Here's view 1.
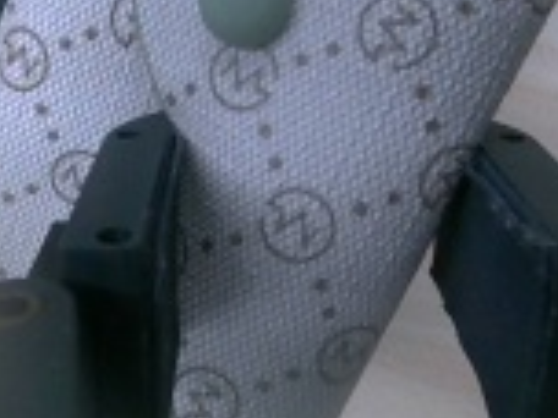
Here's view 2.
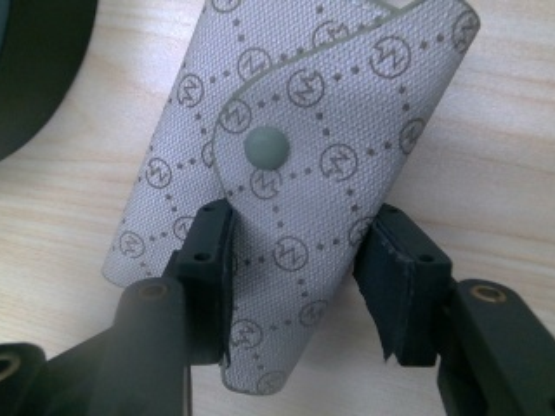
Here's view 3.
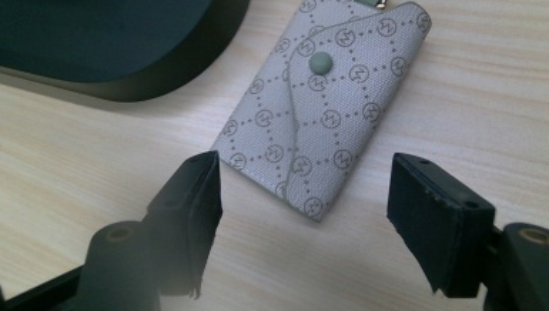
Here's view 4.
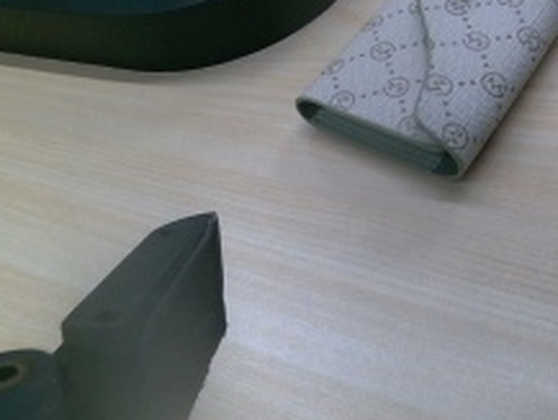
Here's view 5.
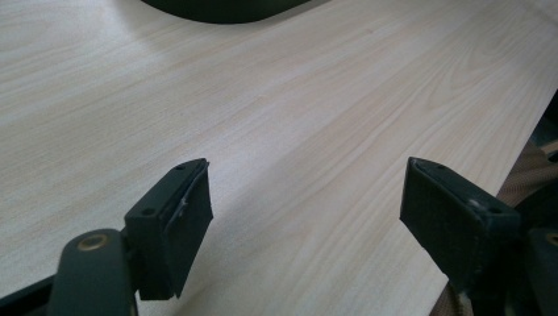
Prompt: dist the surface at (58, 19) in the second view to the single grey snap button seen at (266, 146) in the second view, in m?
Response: Approximately 0.066 metres

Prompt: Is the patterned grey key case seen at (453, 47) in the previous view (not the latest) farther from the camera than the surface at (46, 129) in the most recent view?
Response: Yes

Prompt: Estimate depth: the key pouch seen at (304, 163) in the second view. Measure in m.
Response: Approximately 0.088 metres

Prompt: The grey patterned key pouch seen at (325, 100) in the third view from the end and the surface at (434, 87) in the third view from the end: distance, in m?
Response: Approximately 0.057 metres

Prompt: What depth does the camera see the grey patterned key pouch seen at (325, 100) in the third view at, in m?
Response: Approximately 0.137 metres

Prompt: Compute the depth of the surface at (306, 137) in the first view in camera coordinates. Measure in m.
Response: Approximately 0.090 metres

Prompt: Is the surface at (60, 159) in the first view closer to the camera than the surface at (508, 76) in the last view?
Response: Yes

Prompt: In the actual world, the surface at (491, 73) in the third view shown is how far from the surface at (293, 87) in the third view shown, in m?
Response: Approximately 0.094 metres

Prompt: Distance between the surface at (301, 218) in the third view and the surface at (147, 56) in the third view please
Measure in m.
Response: Approximately 0.140 metres

